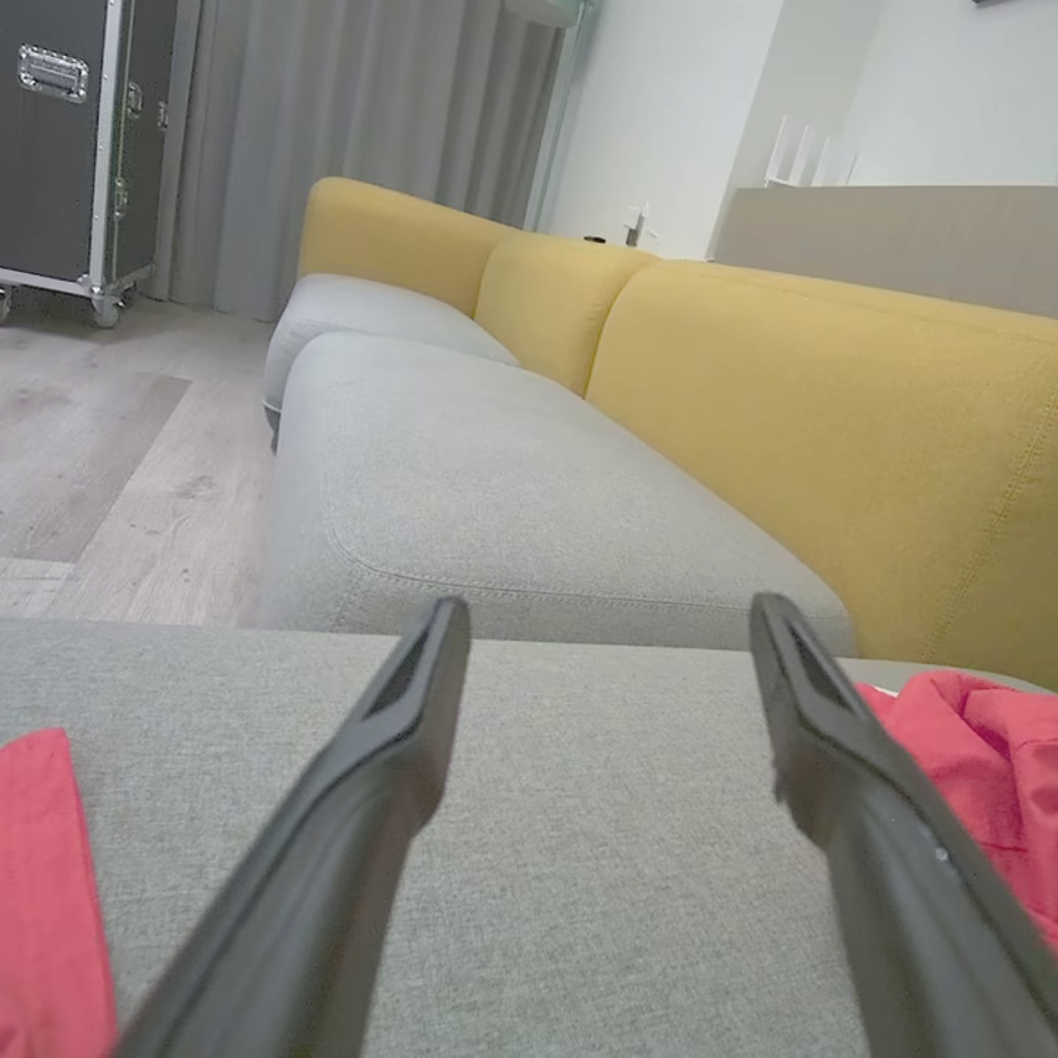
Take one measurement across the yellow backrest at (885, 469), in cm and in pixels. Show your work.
Real size ≈ 41.9 cm
Endpoints: (856, 630), (917, 297)
Apparent size = √((917 − 856)² + (630 − 297)²) = 339 px
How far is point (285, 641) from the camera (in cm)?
35.1
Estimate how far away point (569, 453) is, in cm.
87.2
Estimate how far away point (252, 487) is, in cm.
142.3
